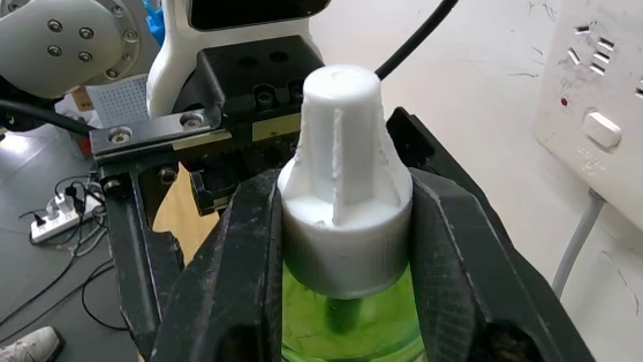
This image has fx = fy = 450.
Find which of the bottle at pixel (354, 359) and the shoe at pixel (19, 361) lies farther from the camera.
the shoe

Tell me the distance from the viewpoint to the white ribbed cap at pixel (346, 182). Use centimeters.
7.9 centimeters

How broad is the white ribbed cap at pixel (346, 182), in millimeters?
25 millimeters

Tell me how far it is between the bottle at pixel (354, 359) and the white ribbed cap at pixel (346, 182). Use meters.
0.044 meters

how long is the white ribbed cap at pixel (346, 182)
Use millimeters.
45 millimeters

